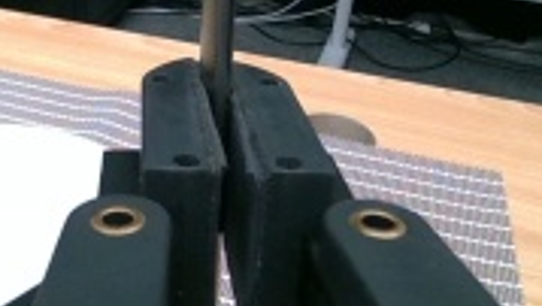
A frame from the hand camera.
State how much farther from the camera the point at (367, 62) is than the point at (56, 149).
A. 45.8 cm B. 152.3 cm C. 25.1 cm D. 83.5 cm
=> B.
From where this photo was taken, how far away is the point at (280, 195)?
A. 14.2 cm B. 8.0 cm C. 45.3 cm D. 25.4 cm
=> B.
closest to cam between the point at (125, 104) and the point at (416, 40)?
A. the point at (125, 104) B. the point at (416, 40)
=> A.
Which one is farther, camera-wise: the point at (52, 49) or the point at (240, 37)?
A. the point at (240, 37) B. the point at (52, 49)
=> A.
